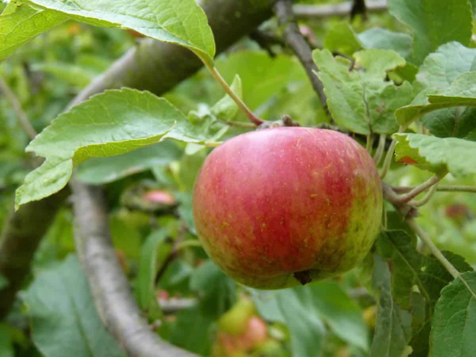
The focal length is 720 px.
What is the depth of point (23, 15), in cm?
25.2
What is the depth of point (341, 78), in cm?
29.1
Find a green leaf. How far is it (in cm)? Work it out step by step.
Location: (100, 135)
Edges: (16, 190), (173, 107)
Size in pixels = √((173 − 16)² + (190 − 107)²) = 178 px
Real size ≈ 6.9 cm
Depth = focal length × real size / size in pixels = 720 × 6.9 / 178 = 27.9 cm
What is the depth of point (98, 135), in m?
0.279
